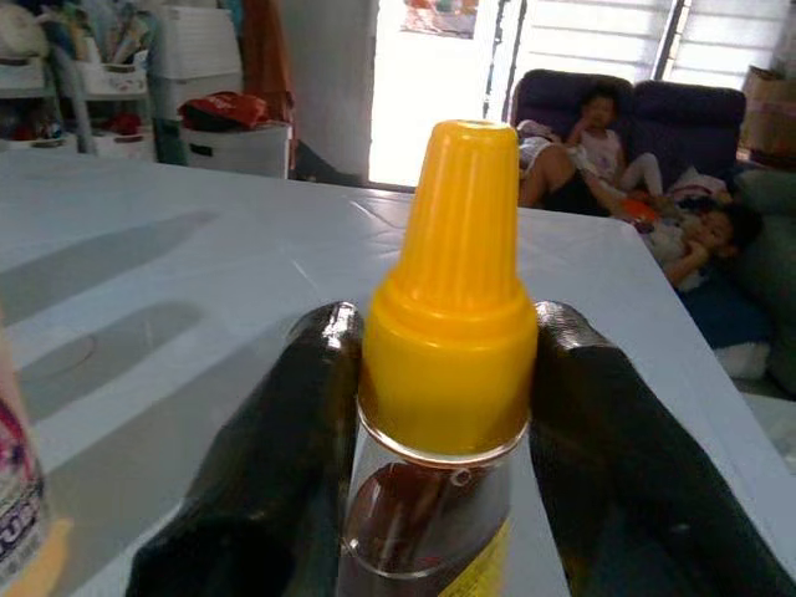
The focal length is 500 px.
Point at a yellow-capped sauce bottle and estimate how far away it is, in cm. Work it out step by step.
Location: (449, 348)
Opposite edges: (363, 353), (530, 372)
Size in the image = sqrt((530 - 363)**2 + (372 - 353)**2) = 168 px
Physical size ~ 2.6 cm
Distance = focal length * physical size / size in the image = 500 * 2.6 / 168 = 7.7 cm
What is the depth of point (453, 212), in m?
0.07
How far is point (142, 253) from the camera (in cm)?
41.3
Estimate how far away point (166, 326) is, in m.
0.32
